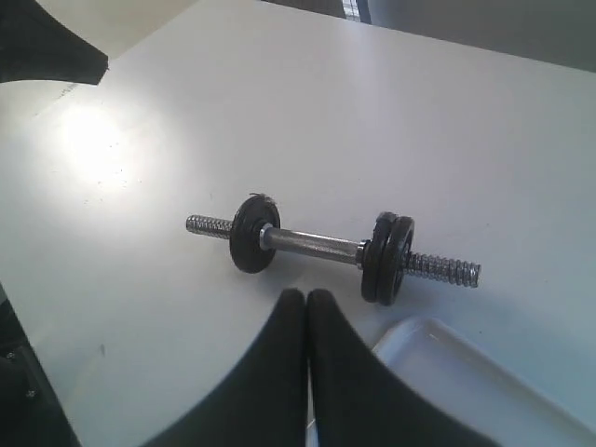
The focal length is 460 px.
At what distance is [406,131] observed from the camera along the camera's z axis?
2.219 ft

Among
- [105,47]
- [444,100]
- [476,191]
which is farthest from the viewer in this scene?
[105,47]

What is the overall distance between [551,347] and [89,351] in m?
0.515

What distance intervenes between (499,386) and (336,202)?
0.293m

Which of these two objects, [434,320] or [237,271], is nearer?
[434,320]

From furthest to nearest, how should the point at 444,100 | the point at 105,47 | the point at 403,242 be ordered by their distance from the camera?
the point at 105,47, the point at 444,100, the point at 403,242

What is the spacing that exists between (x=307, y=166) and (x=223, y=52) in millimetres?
445

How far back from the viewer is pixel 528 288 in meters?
0.472

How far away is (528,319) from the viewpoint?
45.1cm

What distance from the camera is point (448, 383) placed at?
43.0 centimetres

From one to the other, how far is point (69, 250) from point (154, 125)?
0.288 m

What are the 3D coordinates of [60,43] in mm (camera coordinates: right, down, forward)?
(-158, -105, 309)

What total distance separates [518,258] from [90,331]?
52.2cm

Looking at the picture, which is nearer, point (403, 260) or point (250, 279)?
point (403, 260)

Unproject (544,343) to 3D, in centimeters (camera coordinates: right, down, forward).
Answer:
(23.1, 13.4, 43.3)

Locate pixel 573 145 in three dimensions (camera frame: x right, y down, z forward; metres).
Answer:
(0.345, -0.068, 0.579)

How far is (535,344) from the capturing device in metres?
0.435

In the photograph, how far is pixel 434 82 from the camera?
2.409 ft

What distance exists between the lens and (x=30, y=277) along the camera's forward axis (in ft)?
2.272

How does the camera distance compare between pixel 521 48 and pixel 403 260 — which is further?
pixel 521 48

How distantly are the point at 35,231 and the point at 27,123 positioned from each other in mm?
380

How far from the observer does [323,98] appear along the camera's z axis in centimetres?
78.8

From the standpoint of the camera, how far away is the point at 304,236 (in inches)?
20.56
